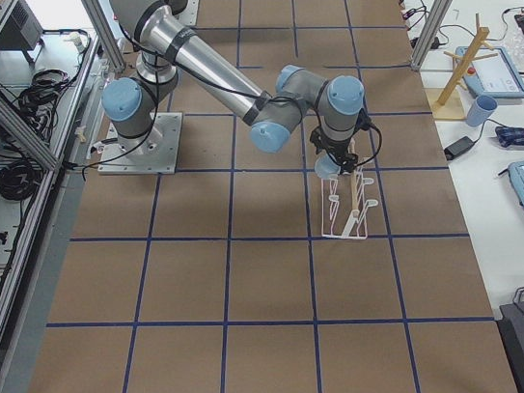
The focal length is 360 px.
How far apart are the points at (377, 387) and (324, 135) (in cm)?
62.7
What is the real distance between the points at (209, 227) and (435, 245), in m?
0.672
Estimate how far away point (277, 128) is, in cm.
71.8
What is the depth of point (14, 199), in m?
1.864
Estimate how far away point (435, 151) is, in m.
1.211
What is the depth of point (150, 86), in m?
1.071
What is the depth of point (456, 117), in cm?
137.8
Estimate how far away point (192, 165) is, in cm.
119.1
